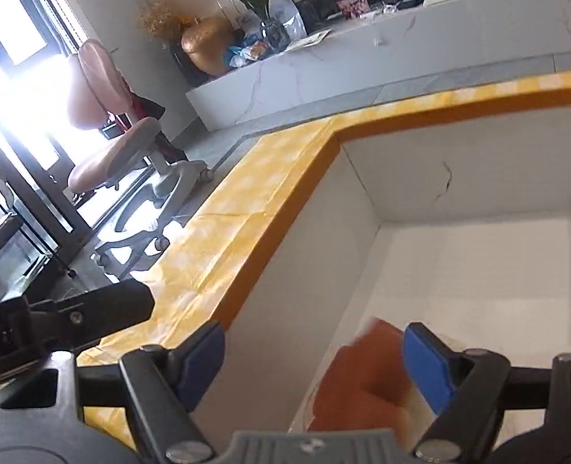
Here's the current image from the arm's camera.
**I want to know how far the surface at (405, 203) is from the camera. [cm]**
Maybe 36.4 cm.

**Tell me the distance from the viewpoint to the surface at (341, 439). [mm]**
The surface at (341, 439) sits about 59 mm away.

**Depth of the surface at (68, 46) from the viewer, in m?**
Roughly 2.131 m from the viewpoint.

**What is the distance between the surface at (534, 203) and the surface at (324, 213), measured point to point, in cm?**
That's roughly 17.0 cm.

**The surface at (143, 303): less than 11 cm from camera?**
no

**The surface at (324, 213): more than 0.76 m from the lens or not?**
no

